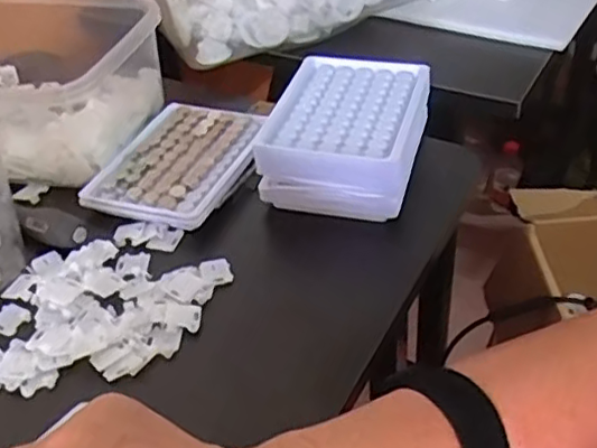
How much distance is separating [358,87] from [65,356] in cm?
27.2

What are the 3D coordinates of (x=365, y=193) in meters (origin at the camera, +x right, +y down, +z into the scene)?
(0.044, -0.020, 0.442)

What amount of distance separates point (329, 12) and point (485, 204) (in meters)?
1.059

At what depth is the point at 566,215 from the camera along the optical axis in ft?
2.369

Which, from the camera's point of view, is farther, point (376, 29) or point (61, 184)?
point (376, 29)

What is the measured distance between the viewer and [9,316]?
1.380ft

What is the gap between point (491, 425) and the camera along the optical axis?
27.3cm

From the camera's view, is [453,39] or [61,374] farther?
[453,39]

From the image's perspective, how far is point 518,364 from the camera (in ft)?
0.997

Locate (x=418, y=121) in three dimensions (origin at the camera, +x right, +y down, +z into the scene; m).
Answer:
(0.085, -0.073, 0.478)

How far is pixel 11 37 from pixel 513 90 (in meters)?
0.509

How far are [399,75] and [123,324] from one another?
26.8 cm

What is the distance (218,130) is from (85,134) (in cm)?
9.7

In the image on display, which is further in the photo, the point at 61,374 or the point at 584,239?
the point at 584,239

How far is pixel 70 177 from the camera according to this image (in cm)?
50.8

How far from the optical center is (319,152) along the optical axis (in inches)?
17.15

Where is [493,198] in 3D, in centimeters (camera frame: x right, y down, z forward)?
(46.3, -6.0, 159.1)

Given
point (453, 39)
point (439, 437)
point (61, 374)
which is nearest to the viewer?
point (439, 437)

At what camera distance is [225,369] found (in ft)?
1.244

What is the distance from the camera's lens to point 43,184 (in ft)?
1.697

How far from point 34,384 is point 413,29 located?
0.484 metres

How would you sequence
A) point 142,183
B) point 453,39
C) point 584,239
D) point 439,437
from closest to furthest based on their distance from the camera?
1. point 439,437
2. point 142,183
3. point 453,39
4. point 584,239

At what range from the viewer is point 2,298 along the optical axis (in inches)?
16.98
